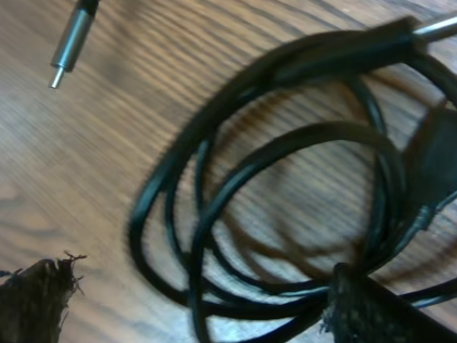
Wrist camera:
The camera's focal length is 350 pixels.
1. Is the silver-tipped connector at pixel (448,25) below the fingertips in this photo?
no
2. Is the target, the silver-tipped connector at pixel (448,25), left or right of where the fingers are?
right
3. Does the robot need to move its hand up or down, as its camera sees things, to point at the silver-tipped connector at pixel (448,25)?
up
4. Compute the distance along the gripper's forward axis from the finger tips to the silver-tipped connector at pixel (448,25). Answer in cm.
3.9
